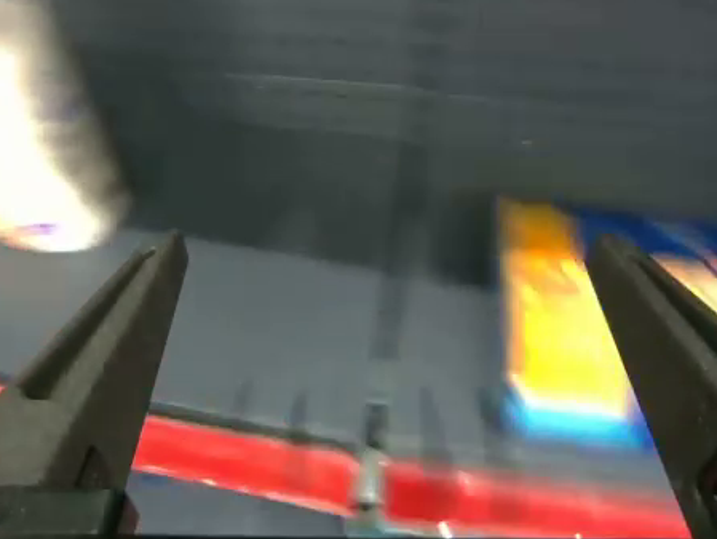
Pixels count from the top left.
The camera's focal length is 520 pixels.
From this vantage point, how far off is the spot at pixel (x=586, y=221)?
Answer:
Roughly 0.350 meters from the viewpoint.
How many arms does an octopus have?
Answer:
Eight
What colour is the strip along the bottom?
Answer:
Red
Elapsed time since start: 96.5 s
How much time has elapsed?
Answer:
96.5 s
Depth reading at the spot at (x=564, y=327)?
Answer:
0.294 meters, roughly.
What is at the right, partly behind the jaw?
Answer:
A blurry, colourful package
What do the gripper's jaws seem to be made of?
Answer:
They seem to be made of dark plastic.
